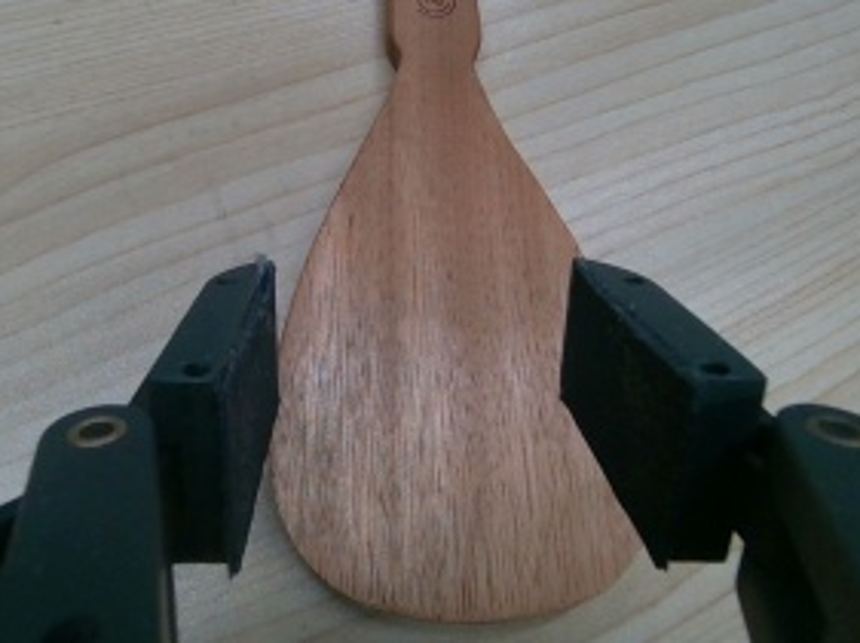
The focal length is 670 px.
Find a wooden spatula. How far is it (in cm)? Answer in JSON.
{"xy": [454, 515], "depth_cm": 12.3}
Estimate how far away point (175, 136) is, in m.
0.164
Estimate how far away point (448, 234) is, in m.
0.149
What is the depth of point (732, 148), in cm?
17.5
